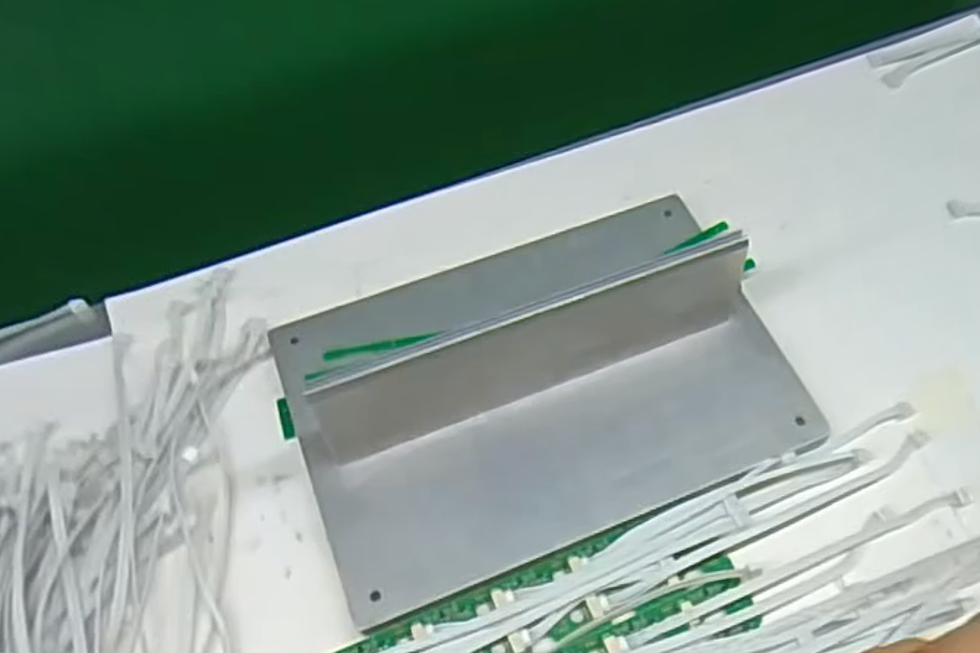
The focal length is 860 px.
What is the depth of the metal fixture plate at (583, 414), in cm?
34.3
